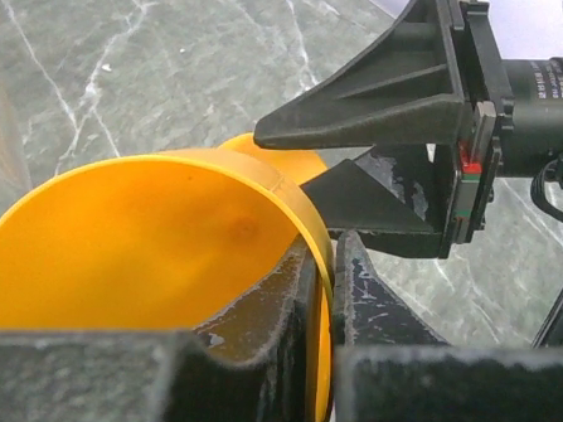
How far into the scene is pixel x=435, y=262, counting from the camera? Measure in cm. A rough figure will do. About 47 centimeters.
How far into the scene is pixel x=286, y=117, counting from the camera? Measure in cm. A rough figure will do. About 21 centimeters.
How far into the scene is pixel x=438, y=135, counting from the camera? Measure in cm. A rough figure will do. About 20 centimeters.
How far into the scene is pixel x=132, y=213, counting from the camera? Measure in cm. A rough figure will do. About 16 centimeters.
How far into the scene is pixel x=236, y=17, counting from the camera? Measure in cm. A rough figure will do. About 61 centimeters.
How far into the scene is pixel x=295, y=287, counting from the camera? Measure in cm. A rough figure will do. About 10 centimeters.
